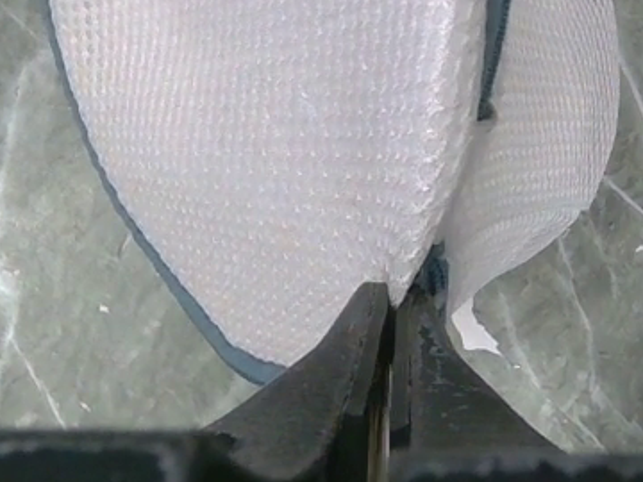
From the viewpoint of this shot, is point (315, 274) under 9cm away? Answer yes or no. No.
Give me the range from the camera to point (354, 132). Roughly is fine. 15cm from the camera.
Do you think point (317, 363) or point (156, 79) is closer to the camera? Point (317, 363).
Straight-line distance, point (317, 363) to point (252, 347)? Roughly is fine. 9cm
